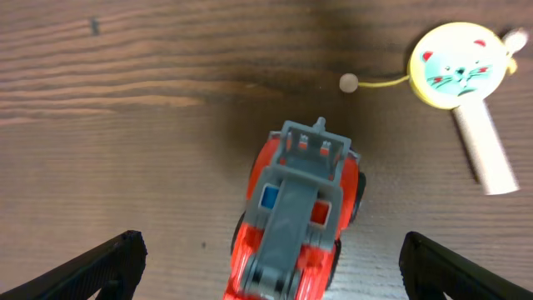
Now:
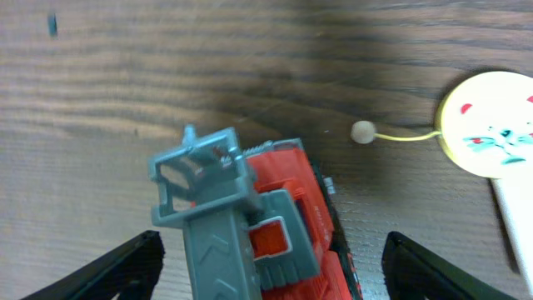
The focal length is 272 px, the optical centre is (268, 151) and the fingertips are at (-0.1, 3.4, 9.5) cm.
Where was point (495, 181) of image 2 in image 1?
[456, 109]
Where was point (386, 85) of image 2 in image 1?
[365, 45]
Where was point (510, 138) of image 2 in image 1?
[464, 74]
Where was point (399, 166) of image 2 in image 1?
[379, 108]
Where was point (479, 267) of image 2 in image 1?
[448, 181]
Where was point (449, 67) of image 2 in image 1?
[413, 25]
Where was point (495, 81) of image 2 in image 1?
[450, 31]
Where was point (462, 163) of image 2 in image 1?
[428, 99]
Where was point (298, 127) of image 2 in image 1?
[298, 86]
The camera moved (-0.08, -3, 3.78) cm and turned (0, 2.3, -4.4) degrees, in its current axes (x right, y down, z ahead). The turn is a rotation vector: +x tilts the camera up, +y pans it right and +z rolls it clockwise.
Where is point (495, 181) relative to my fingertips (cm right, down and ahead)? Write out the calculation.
Match in image 1: (456, 109)
Lens distortion: small
With the camera's turn undone = (456, 109) rotated by (0, -2.3, 4.4) degrees = (443, 124)
Shift in y = 124 - 181 = -57 px
Pixels from centre = 124 - 151 = -27 px
Depth = (focal length * move down - pixels from centre * move ahead) / shift = (272 * (-3) - (-27) * 3.78) / (-57) = (-816 - (-102.06)) / (-57) = -713.94 / (-57) = 12.5 cm
Right of the camera ~ 10.6 cm
Down from the camera ~ 1.4 cm
Offset = (right, down, depth) - fingertips = (10.6, 1.4, 12.5) - (-0.1, 3.4, 9.5) = (10.7, -2.0, 3.0) cm
Between the fingers? no
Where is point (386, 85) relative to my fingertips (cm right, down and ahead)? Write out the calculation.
Match in image 1: (365, 45)
Lens distortion: small
With the camera's turn undone = (365, 45) rotated by (0, -2.3, 4.4) degrees = (361, 54)
Shift in y = 54 - 85 = -31 px
Pixels from centre = 54 - 151 = -97 px
Depth = (focal length * move down - pixels from centre * move ahead) / shift = (272 * (-3) - (-97) * 3.78) / (-31) = (-816 - (-366.66)) / (-31) = -449.34 / (-31) = 14.5 cm
Right of the camera = (x - centre x) * depth / focal length = (386 - 268) * 14.5 / 272 = 6.3 cm
Down from the camera = (y - centre y) * depth / focal length = (85 - 151) * 14.5 / 272 = -3.5 cm
Offset = (right, down, depth) - fingertips = (6.3, -3.5, 14.5) - (-0.1, 3.4, 9.5) = (6.4, -6.9, 5.0) cm
Between the fingers? no
